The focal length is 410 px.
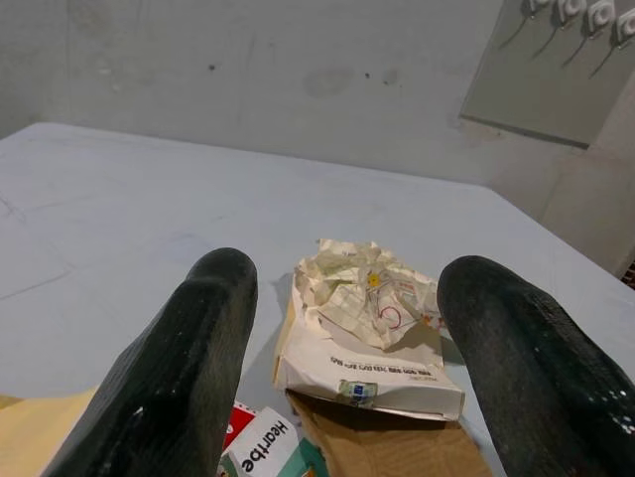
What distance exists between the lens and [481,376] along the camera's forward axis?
8.6 centimetres

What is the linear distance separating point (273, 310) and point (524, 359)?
0.803 feet

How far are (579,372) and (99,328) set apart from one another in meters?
0.261

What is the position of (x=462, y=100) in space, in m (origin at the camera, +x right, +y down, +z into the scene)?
(0.274, -0.268, 0.782)

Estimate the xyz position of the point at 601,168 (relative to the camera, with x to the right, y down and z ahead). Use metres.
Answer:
(0.598, -0.150, 0.856)

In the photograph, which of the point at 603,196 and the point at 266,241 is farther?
the point at 603,196

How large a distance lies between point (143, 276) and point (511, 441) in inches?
11.29

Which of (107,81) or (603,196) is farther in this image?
(603,196)

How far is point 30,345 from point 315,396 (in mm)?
164

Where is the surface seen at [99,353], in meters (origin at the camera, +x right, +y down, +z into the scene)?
(-0.128, 0.066, 0.231)

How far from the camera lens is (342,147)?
0.799 meters

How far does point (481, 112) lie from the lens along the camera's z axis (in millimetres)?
795

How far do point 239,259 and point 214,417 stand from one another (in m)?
0.039

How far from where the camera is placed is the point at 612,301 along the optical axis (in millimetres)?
460

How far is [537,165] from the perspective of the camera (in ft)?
2.754

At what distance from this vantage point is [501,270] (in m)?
0.089

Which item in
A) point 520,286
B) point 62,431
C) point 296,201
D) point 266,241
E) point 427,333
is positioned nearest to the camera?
point 520,286

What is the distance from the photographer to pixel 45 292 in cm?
26.7

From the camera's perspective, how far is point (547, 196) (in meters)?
0.864

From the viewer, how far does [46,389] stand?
203mm

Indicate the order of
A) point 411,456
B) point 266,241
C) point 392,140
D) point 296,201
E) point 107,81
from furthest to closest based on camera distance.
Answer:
1. point 392,140
2. point 107,81
3. point 296,201
4. point 266,241
5. point 411,456

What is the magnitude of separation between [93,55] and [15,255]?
45.2 cm
